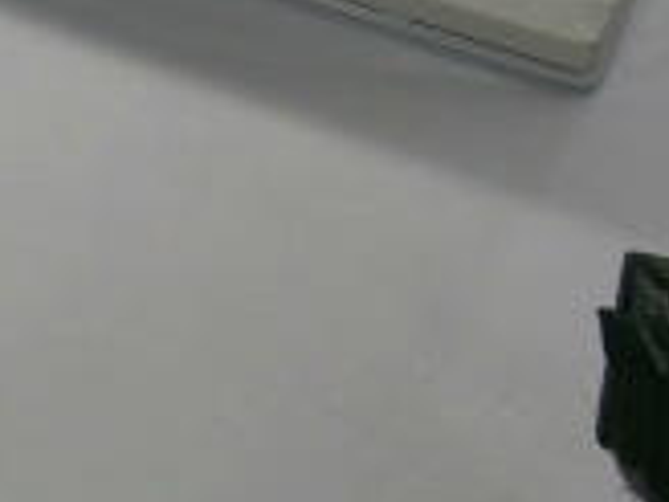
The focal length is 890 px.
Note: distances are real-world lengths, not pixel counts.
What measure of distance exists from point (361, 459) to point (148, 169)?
0.097 meters

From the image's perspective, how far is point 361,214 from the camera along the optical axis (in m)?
0.231

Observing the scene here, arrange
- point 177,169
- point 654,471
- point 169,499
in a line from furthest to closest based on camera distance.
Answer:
point 177,169 > point 169,499 > point 654,471

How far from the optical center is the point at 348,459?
19.3cm

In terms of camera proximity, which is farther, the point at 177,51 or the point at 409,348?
the point at 177,51

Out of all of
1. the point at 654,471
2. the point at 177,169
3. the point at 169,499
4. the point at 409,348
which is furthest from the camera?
the point at 177,169

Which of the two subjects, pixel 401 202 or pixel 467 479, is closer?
pixel 467 479

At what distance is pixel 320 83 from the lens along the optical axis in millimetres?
257

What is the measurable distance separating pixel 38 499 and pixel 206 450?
37 mm

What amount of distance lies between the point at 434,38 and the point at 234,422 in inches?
5.13

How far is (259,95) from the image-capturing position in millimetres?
254

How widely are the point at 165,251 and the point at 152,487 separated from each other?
0.203 feet

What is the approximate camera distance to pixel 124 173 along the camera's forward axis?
235 mm

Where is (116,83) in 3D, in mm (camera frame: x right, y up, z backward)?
(-64, 49, -255)

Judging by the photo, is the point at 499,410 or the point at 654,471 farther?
the point at 499,410

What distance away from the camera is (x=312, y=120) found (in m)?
0.249

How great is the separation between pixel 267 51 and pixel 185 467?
0.428 ft

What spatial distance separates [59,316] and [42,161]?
0.051 meters

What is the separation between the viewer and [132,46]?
0.263m

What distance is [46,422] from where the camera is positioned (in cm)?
19.3

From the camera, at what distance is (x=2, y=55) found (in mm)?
260

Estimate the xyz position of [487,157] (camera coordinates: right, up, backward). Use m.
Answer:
(0.039, 0.025, -0.244)

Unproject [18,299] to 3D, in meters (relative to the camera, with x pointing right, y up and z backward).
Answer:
(-0.078, -0.012, -0.211)
